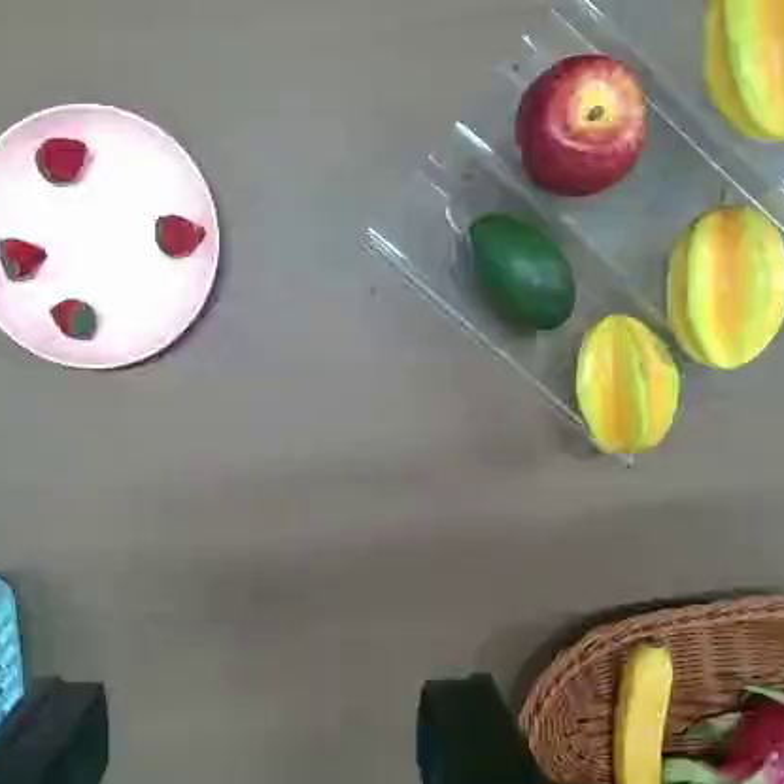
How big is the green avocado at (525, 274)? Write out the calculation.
Real span ≈ 9.1 cm
Edges: (495, 214), (551, 327)
Span in pixels = √((551 - 495)² + (327 - 214)²) = 126 px
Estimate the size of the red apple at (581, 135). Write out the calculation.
Real span ≈ 7.9 cm
Edges: (581, 55), (581, 195)
Span in pixels = 195 - 55 = 140 px
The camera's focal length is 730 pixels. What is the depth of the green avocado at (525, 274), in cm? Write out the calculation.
Distance from the camera = focal length · real span / span in pixels = 730 · 9.1 / 126 = 52.7 cm
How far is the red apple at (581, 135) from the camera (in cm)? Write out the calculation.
Distance from the camera = focal length · real span / span in pixels = 730 · 7.9 / 140 = 41.2 cm
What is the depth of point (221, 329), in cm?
59.8
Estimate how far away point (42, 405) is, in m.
0.605
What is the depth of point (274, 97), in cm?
56.7
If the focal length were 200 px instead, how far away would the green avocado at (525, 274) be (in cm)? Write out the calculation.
Distance from the camera = focal length · real span / span in pixels = 200 · 9.1 / 126 = 14.4 cm
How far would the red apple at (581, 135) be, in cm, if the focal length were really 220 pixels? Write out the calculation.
Distance from the camera = focal length · real span / span in pixels = 220 · 7.9 / 140 = 12.4 cm
